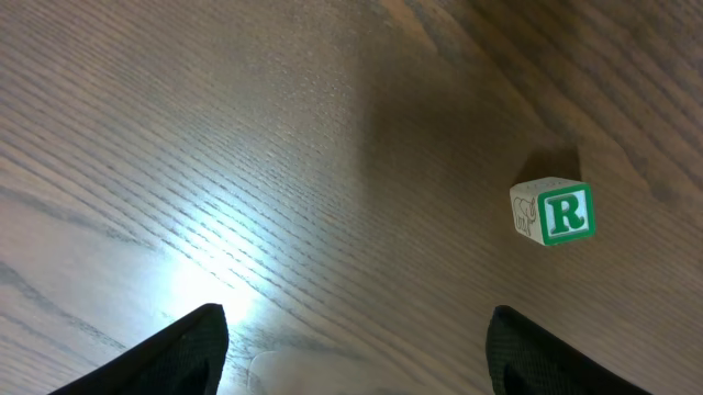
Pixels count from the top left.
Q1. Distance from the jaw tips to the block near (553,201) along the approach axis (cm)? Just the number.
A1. 9.6

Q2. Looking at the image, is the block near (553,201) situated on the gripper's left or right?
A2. right

